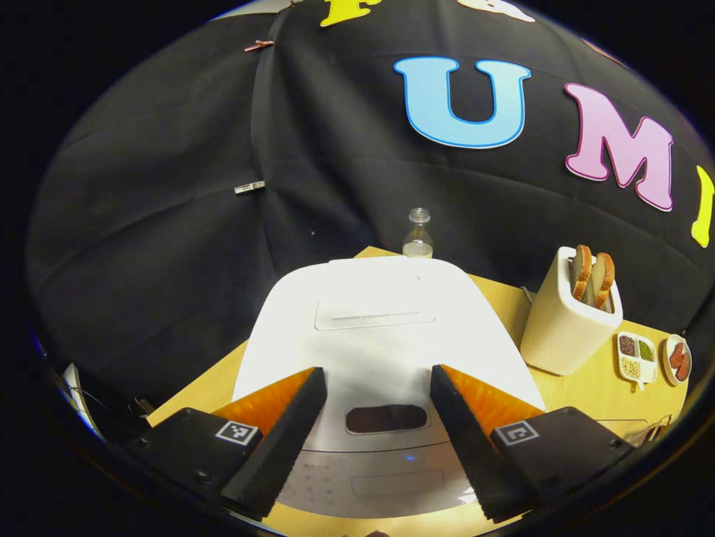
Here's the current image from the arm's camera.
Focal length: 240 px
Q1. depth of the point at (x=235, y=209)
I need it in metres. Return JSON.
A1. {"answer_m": 0.701}

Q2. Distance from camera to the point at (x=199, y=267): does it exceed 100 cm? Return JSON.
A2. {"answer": false}

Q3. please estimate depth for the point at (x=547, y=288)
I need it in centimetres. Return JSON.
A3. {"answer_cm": 32.2}

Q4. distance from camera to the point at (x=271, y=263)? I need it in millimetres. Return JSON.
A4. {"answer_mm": 880}

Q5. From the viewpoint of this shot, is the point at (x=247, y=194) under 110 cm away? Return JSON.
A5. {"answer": true}

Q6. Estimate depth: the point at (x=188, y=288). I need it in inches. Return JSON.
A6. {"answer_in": 25.1}

